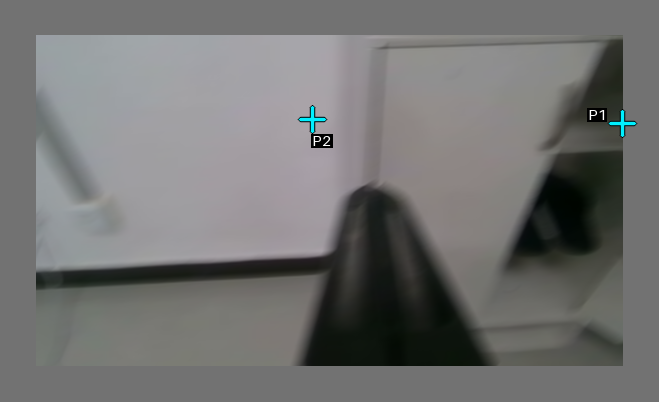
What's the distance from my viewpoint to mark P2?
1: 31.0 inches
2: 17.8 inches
1
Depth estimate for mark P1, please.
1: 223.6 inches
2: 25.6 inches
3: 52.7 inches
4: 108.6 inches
2
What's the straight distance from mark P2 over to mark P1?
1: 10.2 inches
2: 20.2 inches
2
